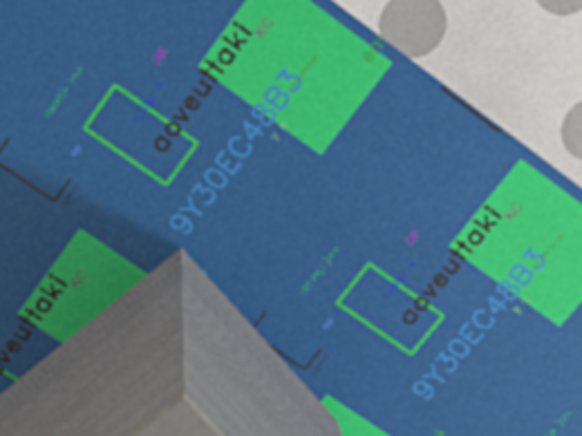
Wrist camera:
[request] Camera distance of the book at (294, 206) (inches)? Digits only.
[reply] 8.0
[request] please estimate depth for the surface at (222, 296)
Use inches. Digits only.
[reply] 8.1
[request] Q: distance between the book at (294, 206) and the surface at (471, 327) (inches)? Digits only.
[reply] 1.9
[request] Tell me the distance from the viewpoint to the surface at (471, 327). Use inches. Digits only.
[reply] 8.6
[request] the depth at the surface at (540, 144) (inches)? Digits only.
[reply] 8.6
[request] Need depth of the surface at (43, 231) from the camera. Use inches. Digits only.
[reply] 7.9
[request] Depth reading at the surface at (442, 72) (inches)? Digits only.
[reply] 8.3
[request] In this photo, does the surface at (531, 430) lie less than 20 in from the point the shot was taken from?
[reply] yes
